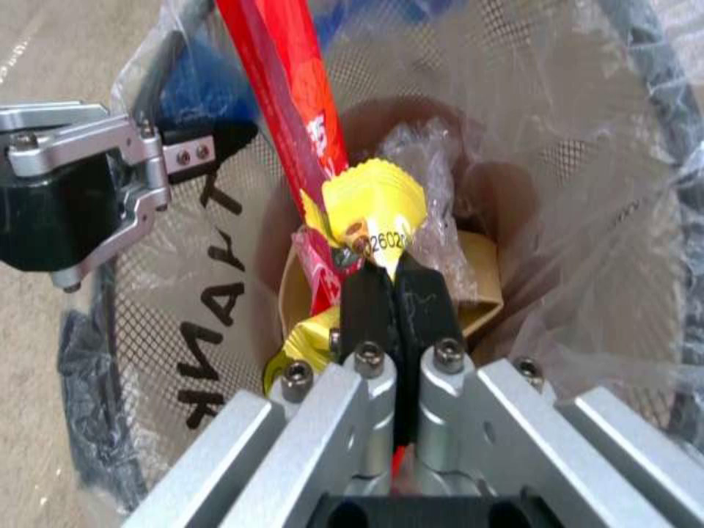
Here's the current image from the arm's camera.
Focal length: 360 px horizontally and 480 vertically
Of the two, the spot at x=94, y=26 and the spot at x=55, y=480, the farther is the spot at x=94, y=26.
From where the picture was taken, the spot at x=20, y=484 is about fifty-one centimetres away.
The depth at the spot at x=24, y=391 is fifty-six centimetres.
distance from the spot at x=391, y=262 to the spot at x=55, y=480 is roughly sixty-three centimetres
In this image, the depth of the spot at x=391, y=262 is roughly thirteen centimetres.
From where the picture was taken, the spot at x=100, y=27 is about eighty-five centimetres away.
